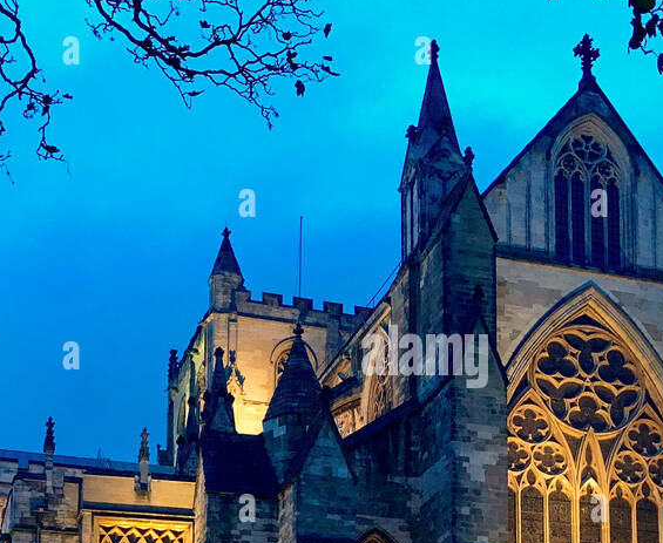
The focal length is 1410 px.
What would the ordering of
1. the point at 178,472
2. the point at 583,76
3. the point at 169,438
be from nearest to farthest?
1. the point at 583,76
2. the point at 178,472
3. the point at 169,438

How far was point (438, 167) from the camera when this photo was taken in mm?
34354

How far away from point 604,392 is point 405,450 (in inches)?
215

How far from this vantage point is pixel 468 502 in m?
27.9

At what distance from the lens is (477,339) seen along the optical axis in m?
28.9

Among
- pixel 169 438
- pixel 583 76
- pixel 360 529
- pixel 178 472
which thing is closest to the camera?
pixel 360 529

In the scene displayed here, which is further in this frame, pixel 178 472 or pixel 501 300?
pixel 178 472

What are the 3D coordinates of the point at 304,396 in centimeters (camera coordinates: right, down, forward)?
(-61, 283, 3185)

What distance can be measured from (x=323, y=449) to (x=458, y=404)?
2885 millimetres

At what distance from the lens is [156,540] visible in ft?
135

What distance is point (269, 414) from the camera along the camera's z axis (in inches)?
1273

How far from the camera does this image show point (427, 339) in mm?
30606

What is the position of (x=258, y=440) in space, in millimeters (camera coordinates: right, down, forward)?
(-1627, 3773, 31551)

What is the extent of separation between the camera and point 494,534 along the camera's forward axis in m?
27.9

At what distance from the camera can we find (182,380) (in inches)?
2499

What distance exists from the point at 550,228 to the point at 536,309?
2.14 metres

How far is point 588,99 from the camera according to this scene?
114ft

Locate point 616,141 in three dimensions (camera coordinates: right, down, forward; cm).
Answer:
(702, -320, 3485)

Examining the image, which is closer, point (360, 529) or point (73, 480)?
point (360, 529)

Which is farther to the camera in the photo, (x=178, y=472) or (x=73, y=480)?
(x=178, y=472)

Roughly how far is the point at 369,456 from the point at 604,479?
5.62m

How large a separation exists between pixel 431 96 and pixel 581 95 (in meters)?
4.10

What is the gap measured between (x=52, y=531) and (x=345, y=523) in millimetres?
14661
